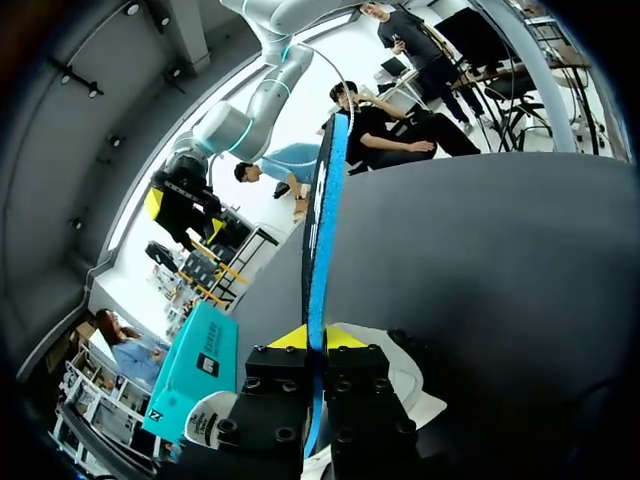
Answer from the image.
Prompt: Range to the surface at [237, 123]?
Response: The range from the camera to the surface at [237, 123] is 0.392 meters.

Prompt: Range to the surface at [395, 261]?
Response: The range from the camera to the surface at [395, 261] is 0.296 meters.

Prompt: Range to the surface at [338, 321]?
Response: The range from the camera to the surface at [338, 321] is 0.305 meters.

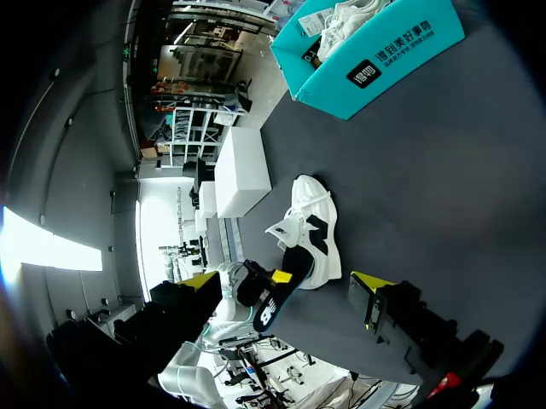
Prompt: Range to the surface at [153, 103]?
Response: The range from the camera to the surface at [153, 103] is 2.215 meters.

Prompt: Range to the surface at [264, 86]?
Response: The range from the camera to the surface at [264, 86] is 2.436 meters.

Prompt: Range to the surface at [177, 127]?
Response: The range from the camera to the surface at [177, 127] is 2.973 meters.

